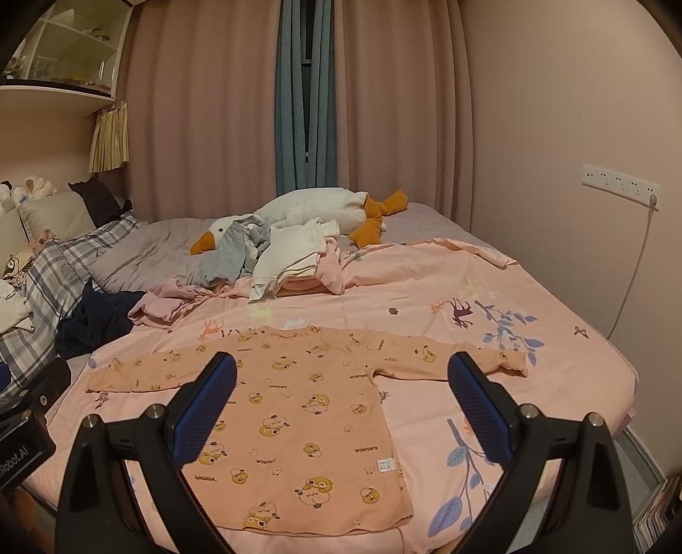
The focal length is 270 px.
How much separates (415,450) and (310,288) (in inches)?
21.57

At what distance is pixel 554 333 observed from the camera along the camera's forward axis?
20.58 inches

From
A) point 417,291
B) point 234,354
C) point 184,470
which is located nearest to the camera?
point 184,470

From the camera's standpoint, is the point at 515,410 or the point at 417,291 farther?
the point at 417,291

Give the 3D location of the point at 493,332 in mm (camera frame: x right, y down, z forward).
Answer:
(375, 136, 575)

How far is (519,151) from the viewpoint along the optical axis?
3.650 feet

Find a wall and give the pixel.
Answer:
(585, 125)

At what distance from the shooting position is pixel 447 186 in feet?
5.262

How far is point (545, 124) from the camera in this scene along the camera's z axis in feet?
2.841

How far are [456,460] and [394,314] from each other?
0.419 meters

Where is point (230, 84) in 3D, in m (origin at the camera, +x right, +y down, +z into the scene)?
(-0.653, -1.130, 1.179)

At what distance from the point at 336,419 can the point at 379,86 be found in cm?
164.2

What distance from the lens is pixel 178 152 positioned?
1.289 metres

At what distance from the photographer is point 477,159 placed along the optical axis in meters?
1.500

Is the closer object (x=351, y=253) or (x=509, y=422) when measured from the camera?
(x=509, y=422)

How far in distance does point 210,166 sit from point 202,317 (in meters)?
1.107

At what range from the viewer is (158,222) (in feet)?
4.140

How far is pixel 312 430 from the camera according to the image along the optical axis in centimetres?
37.4
